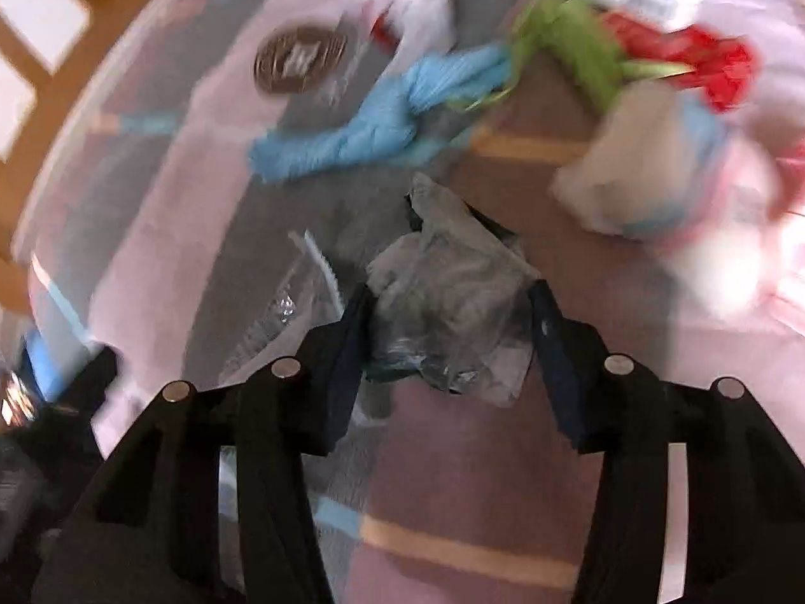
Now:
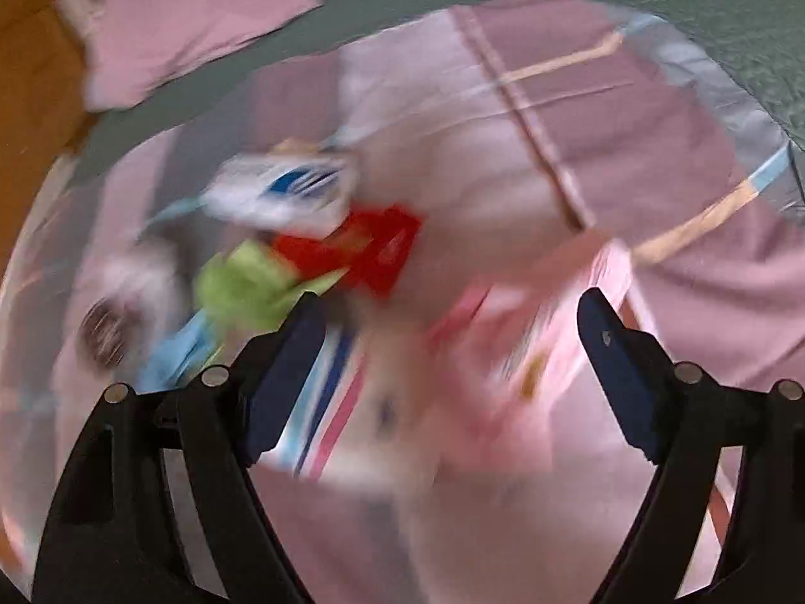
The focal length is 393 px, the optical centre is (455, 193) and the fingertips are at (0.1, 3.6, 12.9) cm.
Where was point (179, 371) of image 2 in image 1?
[440, 97]
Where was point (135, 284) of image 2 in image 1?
out of view
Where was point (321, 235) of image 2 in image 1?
[661, 28]
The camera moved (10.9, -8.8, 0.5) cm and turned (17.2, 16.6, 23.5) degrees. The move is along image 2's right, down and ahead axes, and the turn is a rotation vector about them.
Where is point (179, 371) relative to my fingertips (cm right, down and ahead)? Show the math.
Same point in image 1: (440, 97)
Lens distortion: too large to triangulate
Estimated depth ≈ 19.7 cm
Right of the camera ≈ -18.7 cm
Down from the camera ≈ 12.1 cm
From the fingertips = (right, down, depth) - fingertips = (-18.7, 12.1, 19.7) - (0.1, 3.6, 12.9) = (-18.8, 8.5, 6.8) cm
Would closing now pinch that exact spot? no
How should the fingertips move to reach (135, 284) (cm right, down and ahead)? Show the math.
Same point in image 1: out of view, so can't triangulate
Estimated depth ≈ 21.8 cm
Right of the camera ≈ -24.3 cm
Down from the camera ≈ 7.0 cm
From the fingertips = (right, down, depth) - fingertips = (-24.3, 7.0, 21.8) - (0.1, 3.6, 12.9) = (-24.4, 3.4, 8.9) cm
Would closing now pinch that exact spot? no
